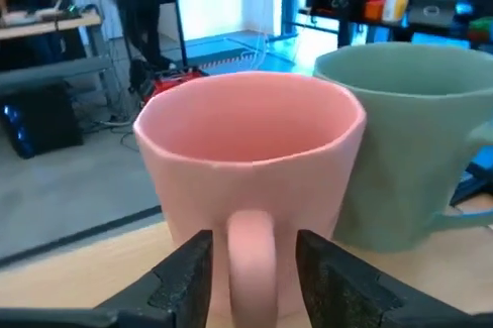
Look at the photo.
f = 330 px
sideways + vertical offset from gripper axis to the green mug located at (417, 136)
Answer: right by 7.0 cm, then up by 2.8 cm
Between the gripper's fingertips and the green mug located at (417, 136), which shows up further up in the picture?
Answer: the green mug located at (417, 136)
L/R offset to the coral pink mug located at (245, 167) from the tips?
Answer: left by 0.4 cm
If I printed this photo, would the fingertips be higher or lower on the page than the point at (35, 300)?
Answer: higher
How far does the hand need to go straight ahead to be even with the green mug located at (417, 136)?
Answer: 3.7 cm
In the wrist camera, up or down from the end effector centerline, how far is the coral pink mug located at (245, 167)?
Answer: up by 2.8 cm
